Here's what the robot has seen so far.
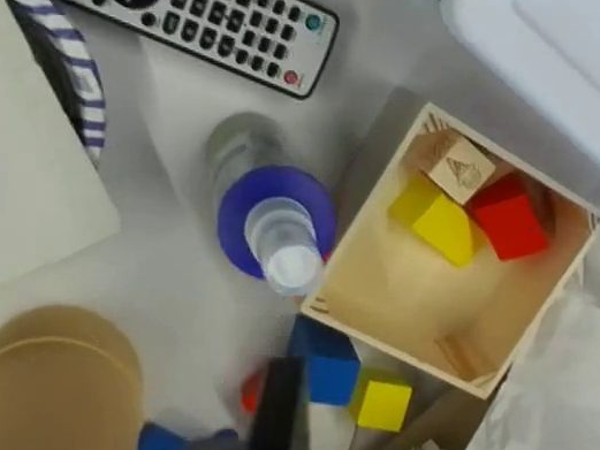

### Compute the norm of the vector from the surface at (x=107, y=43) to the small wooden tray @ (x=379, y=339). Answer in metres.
Roughly 0.213 m in a straight line.

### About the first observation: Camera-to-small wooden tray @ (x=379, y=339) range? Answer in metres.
The camera is 0.472 m from the small wooden tray @ (x=379, y=339).

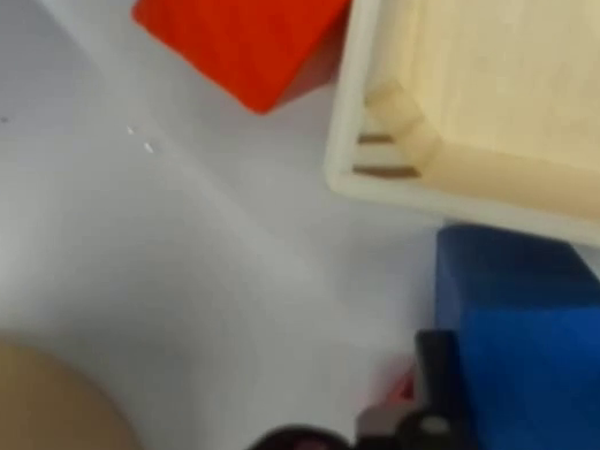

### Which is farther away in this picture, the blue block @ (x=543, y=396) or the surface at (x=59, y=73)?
I think the surface at (x=59, y=73).

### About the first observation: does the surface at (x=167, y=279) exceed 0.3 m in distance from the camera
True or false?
True

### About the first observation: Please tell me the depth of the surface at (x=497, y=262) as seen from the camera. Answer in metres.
I'd estimate 0.527 m.

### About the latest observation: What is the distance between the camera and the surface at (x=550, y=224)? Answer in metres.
The surface at (x=550, y=224) sits about 0.140 m away.

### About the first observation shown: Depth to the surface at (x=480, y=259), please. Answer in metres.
About 0.524 m.

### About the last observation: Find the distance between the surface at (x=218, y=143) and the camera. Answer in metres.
It's about 0.208 m away.

